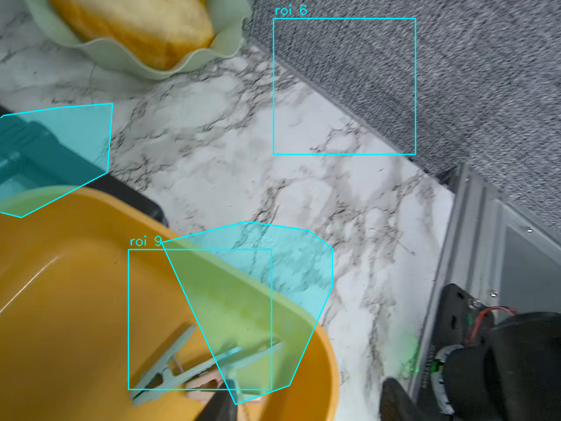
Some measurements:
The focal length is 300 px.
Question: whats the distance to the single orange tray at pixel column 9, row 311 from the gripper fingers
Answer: 222 millimeters.

